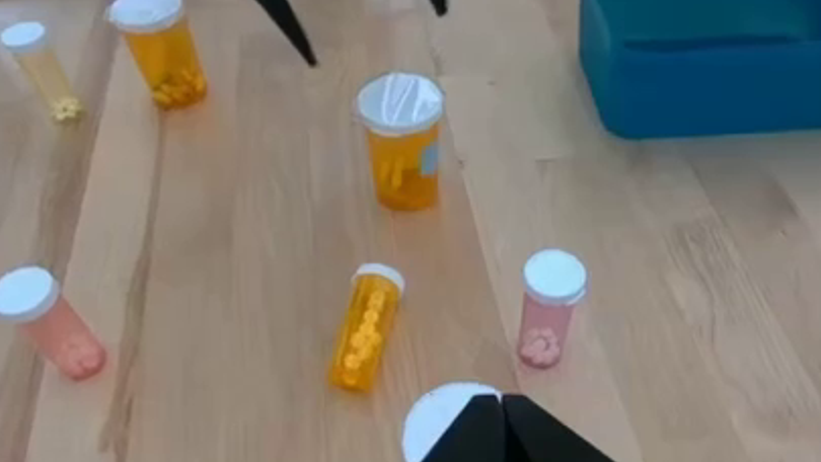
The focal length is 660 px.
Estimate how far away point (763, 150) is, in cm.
41.0
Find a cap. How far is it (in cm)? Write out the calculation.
Location: (400, 98)
Edge pixels: (355, 104), (442, 104)
Size in the image = 442 − 355 = 87 px
Real size ≈ 4.6 cm
Distance from the camera = focal length × real size / size in the image = 660 × 4.6 / 87 = 34.9 cm
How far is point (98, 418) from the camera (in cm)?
31.3
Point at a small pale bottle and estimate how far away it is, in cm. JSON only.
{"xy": [27, 300], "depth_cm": 28.0}
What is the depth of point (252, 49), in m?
0.492
